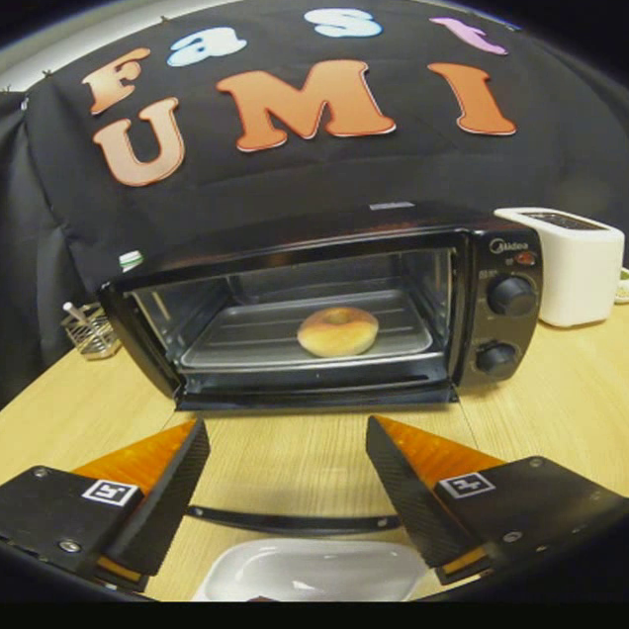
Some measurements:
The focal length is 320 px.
Which would the camera see as farther away: the toaster oven or the bagel?
A: the toaster oven
B: the bagel
B

Does the width of the bagel exceed 30 mm?
A: Yes
B: No
A

how far is it the bagel seen at (338, 330) to the toaster oven seen at (448, 288)
A: 207 mm
B: 148 mm
C: 105 mm
C

